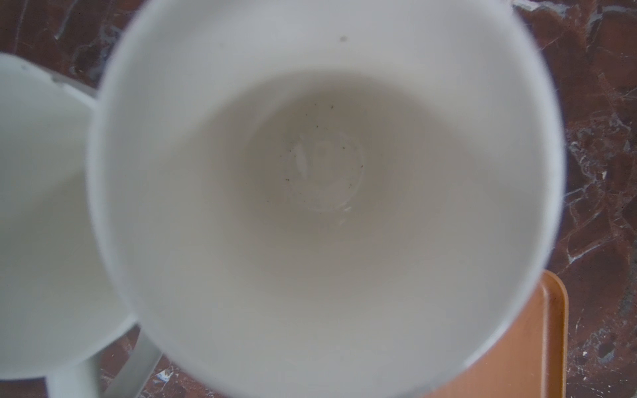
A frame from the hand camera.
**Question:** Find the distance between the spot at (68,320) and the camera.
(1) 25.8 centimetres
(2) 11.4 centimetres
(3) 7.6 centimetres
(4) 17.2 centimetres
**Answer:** 3

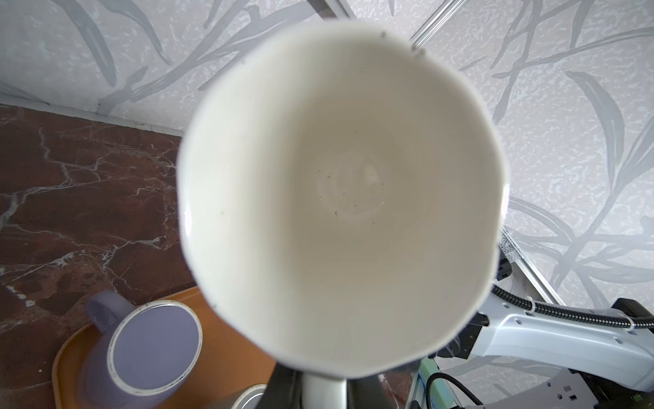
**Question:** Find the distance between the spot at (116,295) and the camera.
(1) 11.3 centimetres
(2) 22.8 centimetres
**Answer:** 2

